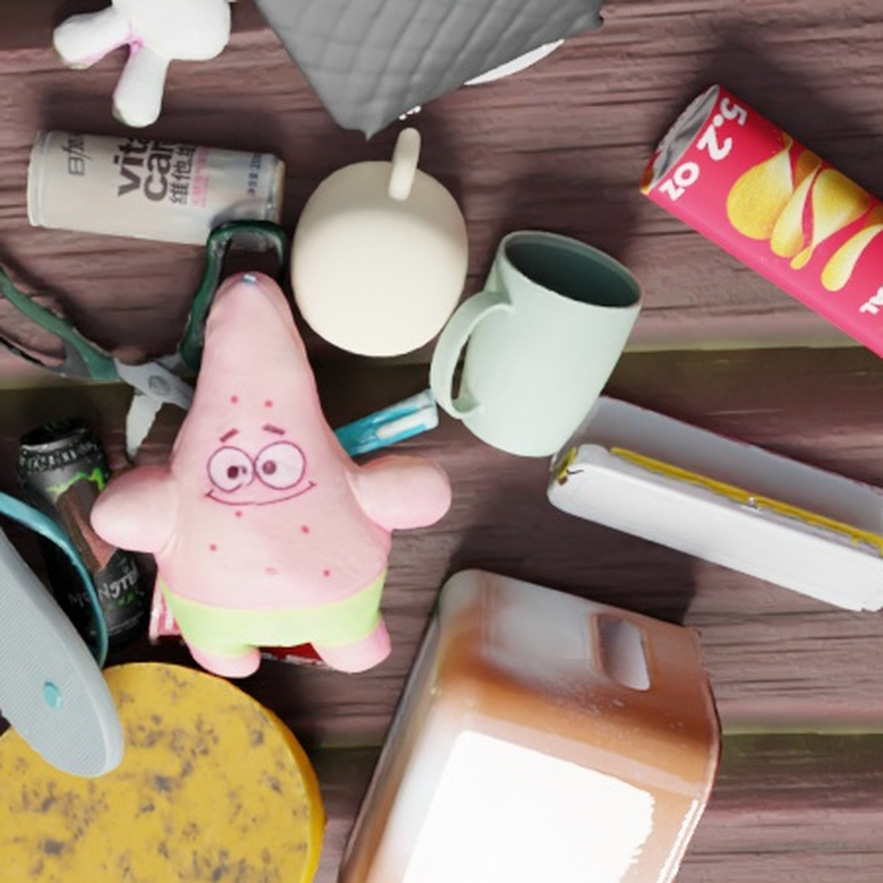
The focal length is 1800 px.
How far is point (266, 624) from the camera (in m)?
1.031
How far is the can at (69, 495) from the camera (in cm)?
107.2
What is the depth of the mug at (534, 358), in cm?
98.4
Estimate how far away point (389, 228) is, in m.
0.921
